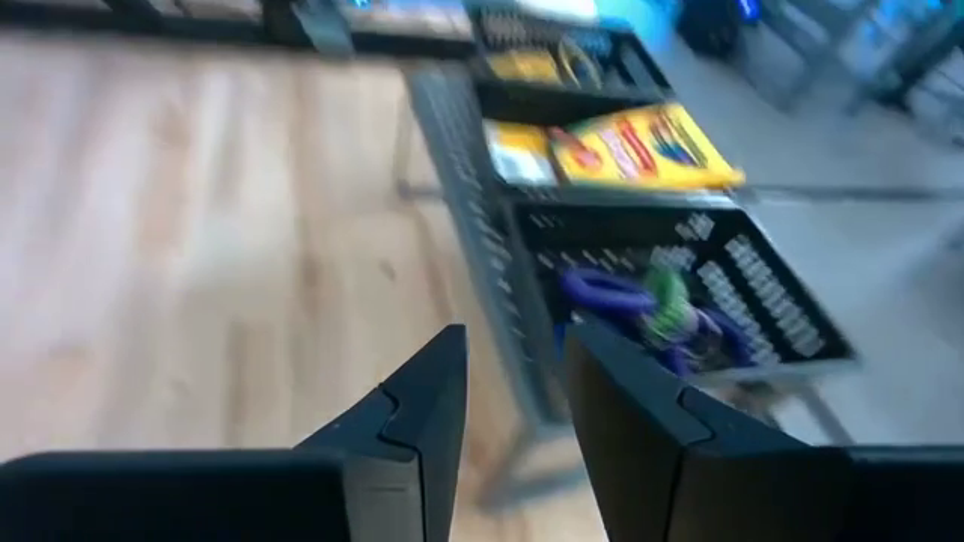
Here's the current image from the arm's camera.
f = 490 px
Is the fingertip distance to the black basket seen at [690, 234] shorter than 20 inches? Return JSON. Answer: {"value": true}
